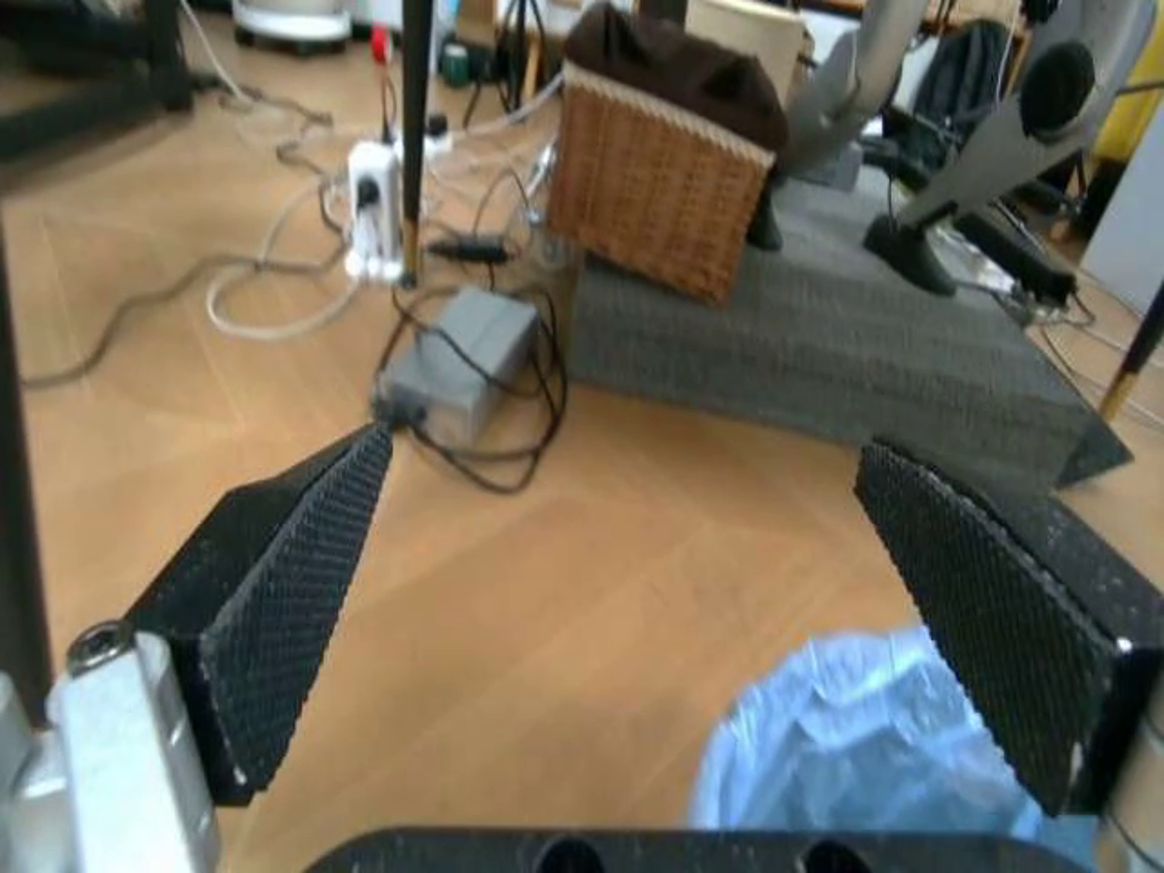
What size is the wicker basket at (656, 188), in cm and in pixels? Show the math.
True size ≈ 27.8 cm
Edge pixels: (559, 149), (749, 227)
Size in pixels = √((749 - 559)² + (227 - 149)²) = 205 px
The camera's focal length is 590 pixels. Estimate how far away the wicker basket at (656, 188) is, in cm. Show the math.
Depth = focal length × true size / size in pixels = 590 × 27.8 / 205 = 80.0 cm
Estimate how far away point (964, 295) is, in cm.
105.1
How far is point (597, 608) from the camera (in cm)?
61.2
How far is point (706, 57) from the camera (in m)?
1.072
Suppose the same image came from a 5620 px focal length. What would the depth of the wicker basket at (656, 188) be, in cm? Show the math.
Depth = focal length × true size / size in pixels = 5620 × 27.8 / 205 = 762.1 cm
